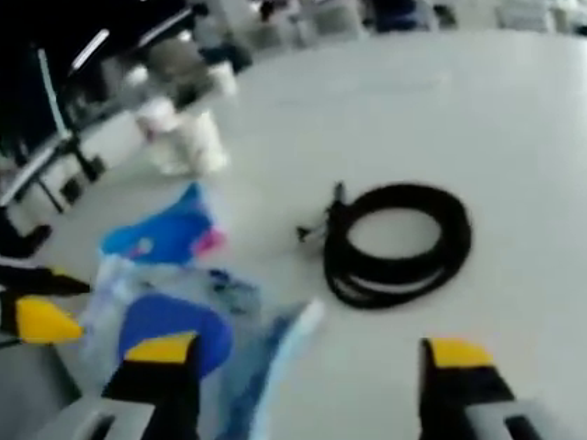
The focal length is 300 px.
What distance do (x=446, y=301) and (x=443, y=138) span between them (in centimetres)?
19.9

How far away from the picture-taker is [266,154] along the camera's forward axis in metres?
0.38

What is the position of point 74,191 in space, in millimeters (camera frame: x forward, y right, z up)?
(1579, -1452, 174)

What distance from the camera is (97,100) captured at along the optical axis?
3906 mm

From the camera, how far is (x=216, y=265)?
0.818 ft

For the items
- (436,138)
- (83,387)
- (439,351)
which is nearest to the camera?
(439,351)

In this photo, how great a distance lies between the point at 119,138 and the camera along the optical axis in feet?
5.99

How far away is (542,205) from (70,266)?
559 mm

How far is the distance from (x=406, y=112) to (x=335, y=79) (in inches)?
10.77

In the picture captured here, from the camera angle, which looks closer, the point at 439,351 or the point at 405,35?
the point at 439,351

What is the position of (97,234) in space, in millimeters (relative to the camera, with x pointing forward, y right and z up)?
(392, -306, -26)

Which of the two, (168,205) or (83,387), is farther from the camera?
(168,205)

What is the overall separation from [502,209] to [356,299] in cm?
13.3

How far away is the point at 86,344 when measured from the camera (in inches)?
7.99

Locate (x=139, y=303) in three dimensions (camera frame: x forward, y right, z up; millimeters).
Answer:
(221, -131, -71)

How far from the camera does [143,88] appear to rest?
0.36 metres

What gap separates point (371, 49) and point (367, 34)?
76.89 inches

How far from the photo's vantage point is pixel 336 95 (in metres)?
0.48

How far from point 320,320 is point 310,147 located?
0.767 ft

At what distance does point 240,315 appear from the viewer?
0.19 meters

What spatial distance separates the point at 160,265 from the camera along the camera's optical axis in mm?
244

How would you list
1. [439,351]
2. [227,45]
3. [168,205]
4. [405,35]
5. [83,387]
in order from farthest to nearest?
[227,45]
[405,35]
[168,205]
[83,387]
[439,351]
